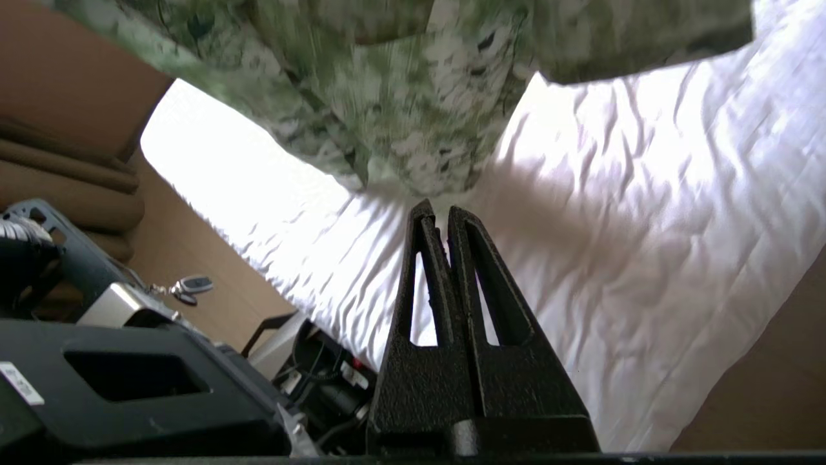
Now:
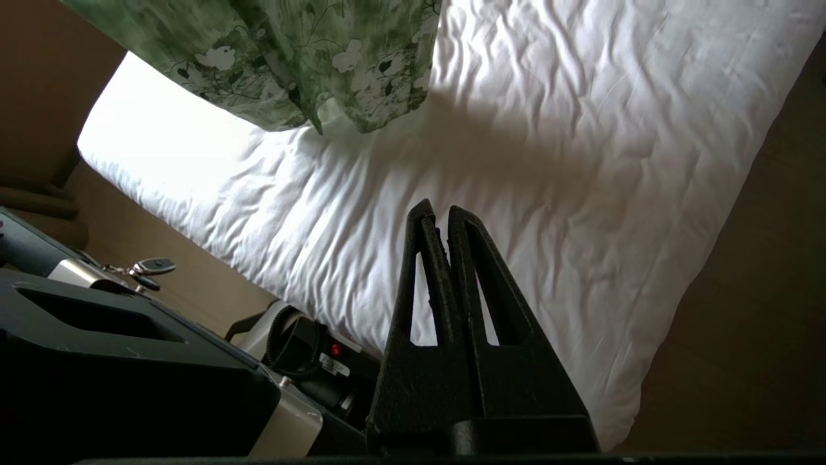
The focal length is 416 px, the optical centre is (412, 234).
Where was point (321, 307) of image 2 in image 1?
[345, 334]
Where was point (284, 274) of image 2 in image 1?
[314, 296]
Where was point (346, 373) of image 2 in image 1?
[364, 385]
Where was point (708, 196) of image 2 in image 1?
[761, 285]
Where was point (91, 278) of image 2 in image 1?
[135, 304]
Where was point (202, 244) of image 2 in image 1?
[242, 253]
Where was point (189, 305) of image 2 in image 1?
[227, 291]
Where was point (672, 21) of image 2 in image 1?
[750, 87]
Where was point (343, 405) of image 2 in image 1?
[358, 415]
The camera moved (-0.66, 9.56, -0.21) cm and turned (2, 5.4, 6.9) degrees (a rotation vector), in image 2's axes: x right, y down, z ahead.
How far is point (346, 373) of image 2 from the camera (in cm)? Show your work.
Match in image 1: (364, 385)
Lens distortion: small
Without the rotation = (364, 385) rotated by (-2, -5.4, -6.9) degrees = (343, 411)
Shift in y = 411 - 373 = 38 px
Pixels from centre = 411 - 234 = 177 px
Depth = (focal length · move down - pixels from centre · move ahead) / shift = (416 · 9.56 - 177 · (-0.21)) / 38 = (3976.96 - (-37.17)) / 38 = 4014.13 / 38 = 105.6 cm
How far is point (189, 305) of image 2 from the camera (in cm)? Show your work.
Match in image 1: (227, 291)
Lens distortion: small
Without the rotation = (227, 291) rotated by (-2, -5.4, -6.9) degrees = (186, 334)
Shift in y = 334 - 305 = 29 px
Pixels from centre = 334 - 234 = 100 px
Depth = (focal length · move down - pixels from centre · move ahead) / shift = (416 · 9.56 - 100 · (-0.21)) / 29 = (3976.96 - (-21)) / 29 = 3997.96 / 29 = 137.9 cm
